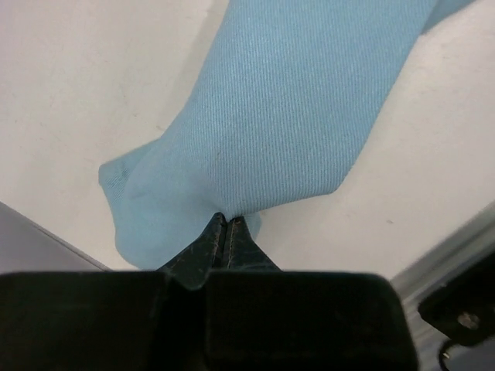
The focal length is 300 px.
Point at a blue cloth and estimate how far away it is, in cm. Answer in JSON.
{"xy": [272, 127], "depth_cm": 16.5}
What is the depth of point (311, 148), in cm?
16.5
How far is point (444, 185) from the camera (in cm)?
23.0
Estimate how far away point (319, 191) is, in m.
0.17
